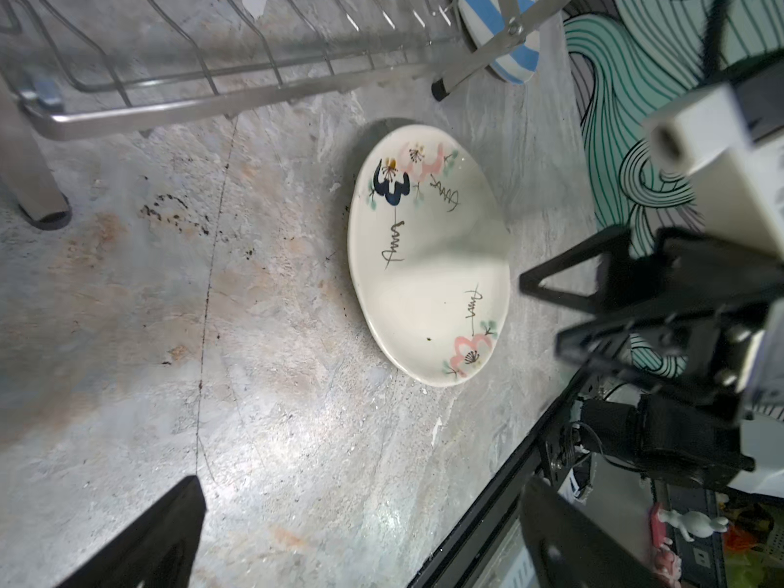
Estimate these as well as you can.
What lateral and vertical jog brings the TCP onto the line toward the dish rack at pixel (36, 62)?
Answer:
13.7 centimetres left, 11.0 centimetres up
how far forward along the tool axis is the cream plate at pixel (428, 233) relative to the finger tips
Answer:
about 22.4 centimetres
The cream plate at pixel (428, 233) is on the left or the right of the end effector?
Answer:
right
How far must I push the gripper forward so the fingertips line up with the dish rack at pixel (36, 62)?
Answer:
about 11.0 centimetres
